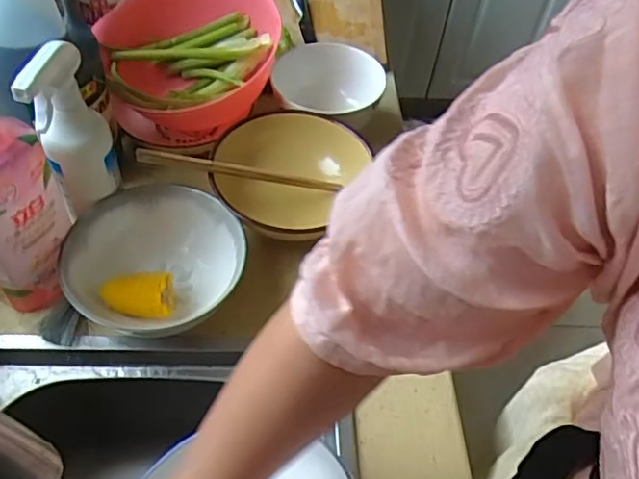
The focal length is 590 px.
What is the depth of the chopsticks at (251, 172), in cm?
63.3
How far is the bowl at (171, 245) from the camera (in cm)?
60.0
